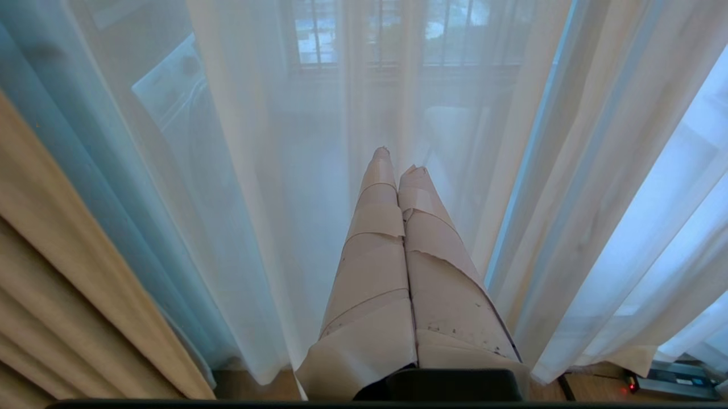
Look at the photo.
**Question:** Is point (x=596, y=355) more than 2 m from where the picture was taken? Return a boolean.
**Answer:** false

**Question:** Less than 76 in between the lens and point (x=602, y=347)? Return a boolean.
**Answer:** true

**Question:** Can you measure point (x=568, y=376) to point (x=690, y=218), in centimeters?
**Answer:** 63.3 cm

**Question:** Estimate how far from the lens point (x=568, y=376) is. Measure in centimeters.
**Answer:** 112.8 cm

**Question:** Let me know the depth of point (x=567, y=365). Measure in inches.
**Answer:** 42.3 in

